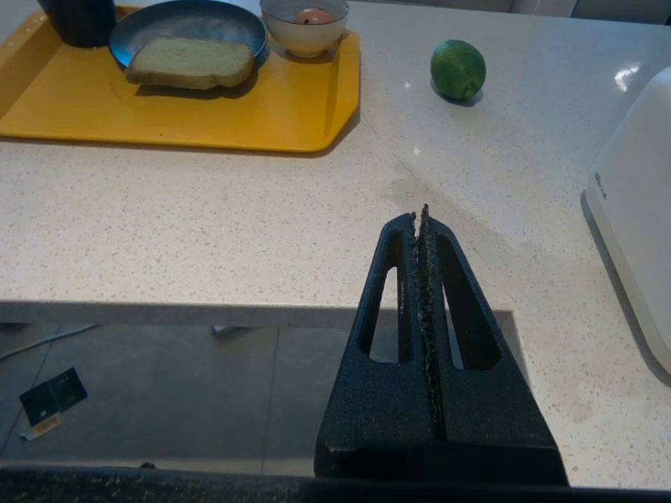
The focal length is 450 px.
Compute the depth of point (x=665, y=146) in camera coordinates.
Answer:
About 0.333 m.
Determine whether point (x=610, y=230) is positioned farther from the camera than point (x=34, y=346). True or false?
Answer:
False.
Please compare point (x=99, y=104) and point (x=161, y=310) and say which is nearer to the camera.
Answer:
Point (x=161, y=310).
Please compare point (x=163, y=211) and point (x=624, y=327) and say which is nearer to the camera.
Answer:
Point (x=624, y=327).
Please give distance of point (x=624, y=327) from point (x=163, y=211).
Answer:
About 0.441 m.
